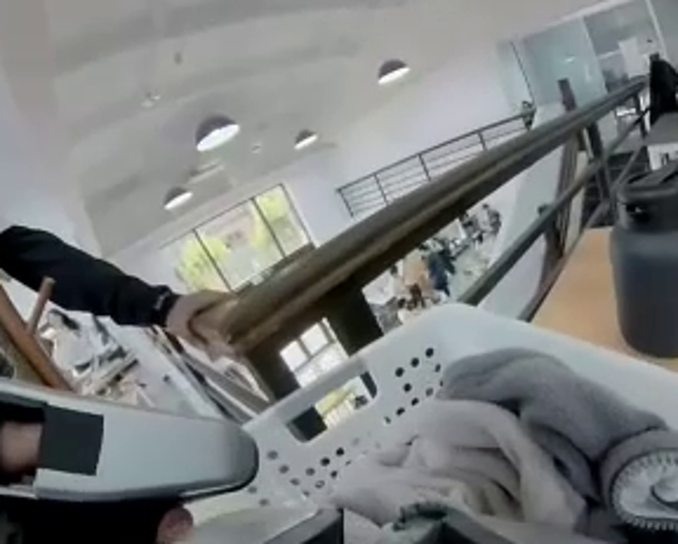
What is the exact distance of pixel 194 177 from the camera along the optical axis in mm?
6078

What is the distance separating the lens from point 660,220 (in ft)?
0.954

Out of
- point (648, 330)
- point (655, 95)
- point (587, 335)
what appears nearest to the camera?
point (648, 330)

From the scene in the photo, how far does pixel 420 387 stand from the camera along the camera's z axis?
263 mm

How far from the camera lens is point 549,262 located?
3.759m

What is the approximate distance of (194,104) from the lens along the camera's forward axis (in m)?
5.007

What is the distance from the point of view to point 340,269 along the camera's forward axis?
0.479 metres

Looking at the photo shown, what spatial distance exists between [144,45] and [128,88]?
64.3 cm

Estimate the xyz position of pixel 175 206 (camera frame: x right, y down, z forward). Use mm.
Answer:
(-2809, -1184, 6053)

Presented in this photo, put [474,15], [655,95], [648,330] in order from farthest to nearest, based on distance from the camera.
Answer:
1. [474,15]
2. [655,95]
3. [648,330]

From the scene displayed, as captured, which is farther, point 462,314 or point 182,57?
point 182,57

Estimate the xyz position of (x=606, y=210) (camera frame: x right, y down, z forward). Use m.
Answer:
(1.039, -0.285, 1.195)

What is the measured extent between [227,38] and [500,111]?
4.118 metres

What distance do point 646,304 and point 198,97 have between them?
5.786 meters

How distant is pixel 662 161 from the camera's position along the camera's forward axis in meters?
1.332

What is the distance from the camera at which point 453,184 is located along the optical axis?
627mm

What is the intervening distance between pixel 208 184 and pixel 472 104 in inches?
182.96

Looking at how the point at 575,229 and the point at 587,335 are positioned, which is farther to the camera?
the point at 575,229

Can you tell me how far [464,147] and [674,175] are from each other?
645.7cm

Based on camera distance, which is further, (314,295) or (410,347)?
(314,295)

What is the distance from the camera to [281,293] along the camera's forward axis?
0.439 metres

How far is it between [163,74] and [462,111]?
14.751 feet

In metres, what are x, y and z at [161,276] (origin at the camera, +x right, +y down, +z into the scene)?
(-3.129, 0.009, 6.098)
